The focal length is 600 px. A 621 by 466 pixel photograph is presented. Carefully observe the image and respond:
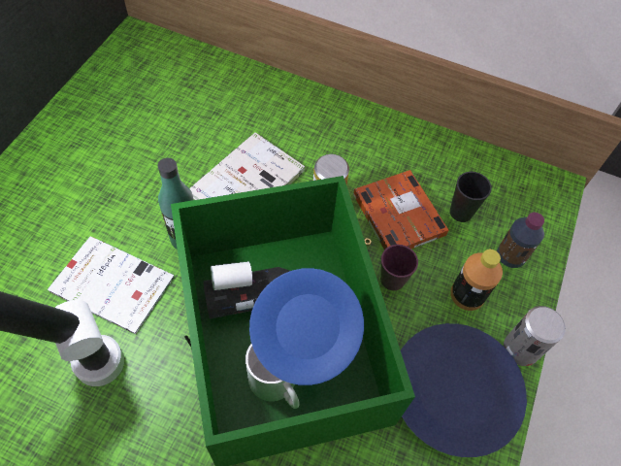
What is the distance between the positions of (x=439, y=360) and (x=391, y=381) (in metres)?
0.167

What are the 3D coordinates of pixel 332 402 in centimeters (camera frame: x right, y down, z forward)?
(3.7, 28.7, 101.8)

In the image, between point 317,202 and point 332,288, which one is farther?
point 317,202

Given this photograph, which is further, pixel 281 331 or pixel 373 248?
pixel 373 248

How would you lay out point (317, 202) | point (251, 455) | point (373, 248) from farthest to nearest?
point (373, 248)
point (317, 202)
point (251, 455)

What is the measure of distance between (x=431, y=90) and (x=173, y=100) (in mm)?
571

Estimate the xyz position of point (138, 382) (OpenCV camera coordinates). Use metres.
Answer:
(-0.292, 0.252, 1.024)

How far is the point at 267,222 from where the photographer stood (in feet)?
3.639

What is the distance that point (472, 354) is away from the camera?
1.070m

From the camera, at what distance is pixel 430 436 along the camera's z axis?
98.2cm

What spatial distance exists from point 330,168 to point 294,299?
28.0cm

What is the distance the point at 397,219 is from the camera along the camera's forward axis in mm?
1190

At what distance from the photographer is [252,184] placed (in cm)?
122.5

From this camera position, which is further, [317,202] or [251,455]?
[317,202]

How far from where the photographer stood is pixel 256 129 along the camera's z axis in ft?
4.336

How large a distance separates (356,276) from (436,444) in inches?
11.92

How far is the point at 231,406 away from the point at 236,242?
0.304m

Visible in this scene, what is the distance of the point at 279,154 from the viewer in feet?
4.159

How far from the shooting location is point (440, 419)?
101.0 centimetres

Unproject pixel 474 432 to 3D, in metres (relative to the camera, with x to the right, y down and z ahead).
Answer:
(0.274, 0.333, 0.999)

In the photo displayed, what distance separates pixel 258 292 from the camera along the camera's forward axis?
1048 mm

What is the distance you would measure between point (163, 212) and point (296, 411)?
1.346 ft

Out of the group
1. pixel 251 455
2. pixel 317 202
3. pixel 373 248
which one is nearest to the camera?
pixel 251 455
